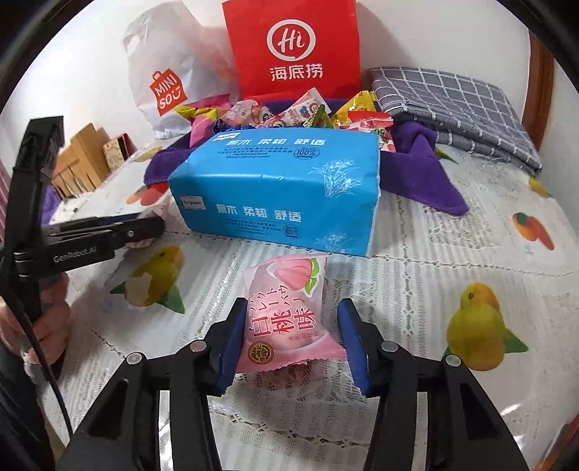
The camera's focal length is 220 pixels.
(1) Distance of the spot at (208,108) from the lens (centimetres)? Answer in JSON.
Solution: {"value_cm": 25.3}
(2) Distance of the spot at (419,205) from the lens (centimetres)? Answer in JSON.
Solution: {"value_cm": 17.8}
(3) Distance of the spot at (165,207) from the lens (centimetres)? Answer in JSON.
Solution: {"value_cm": 20.6}
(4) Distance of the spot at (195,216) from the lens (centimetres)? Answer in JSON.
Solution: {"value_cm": 17.0}
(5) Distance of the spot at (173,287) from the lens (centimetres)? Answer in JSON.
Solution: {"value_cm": 14.9}
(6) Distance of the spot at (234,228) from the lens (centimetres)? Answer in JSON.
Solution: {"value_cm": 16.6}
